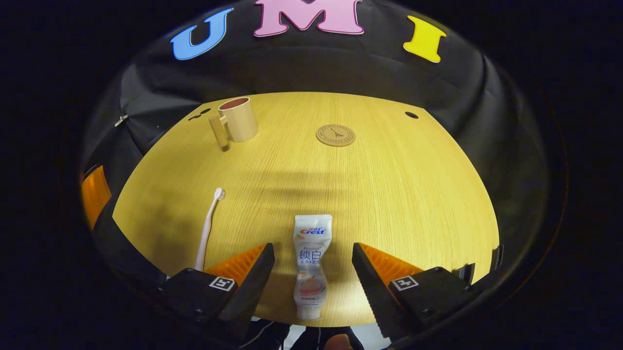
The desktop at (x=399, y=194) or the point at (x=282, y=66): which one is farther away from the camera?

the point at (x=282, y=66)

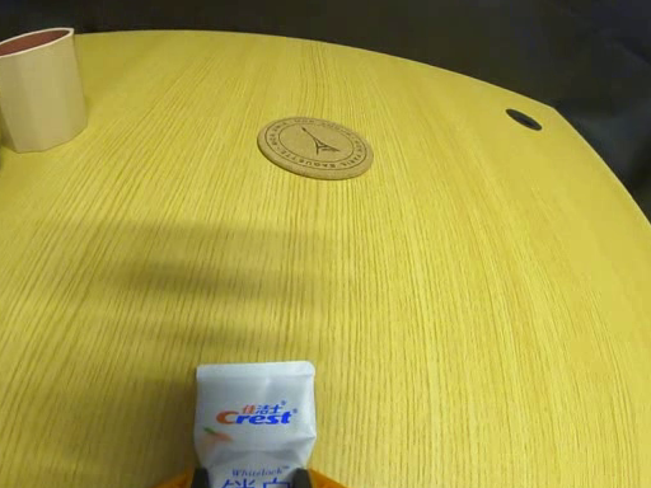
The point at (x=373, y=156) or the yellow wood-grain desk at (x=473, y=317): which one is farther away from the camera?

the point at (x=373, y=156)

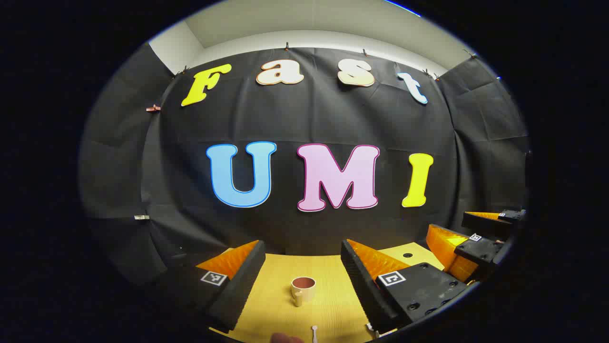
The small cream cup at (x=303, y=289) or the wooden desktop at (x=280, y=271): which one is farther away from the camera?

the wooden desktop

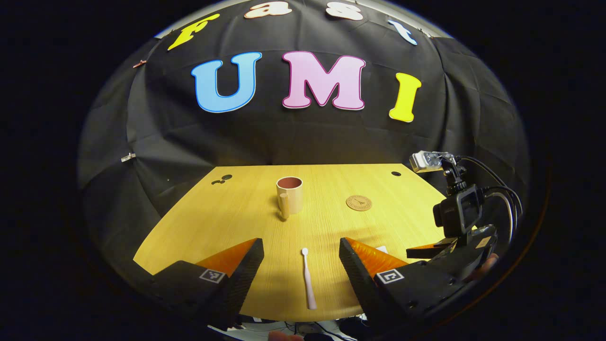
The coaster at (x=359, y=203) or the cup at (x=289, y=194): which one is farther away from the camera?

the coaster

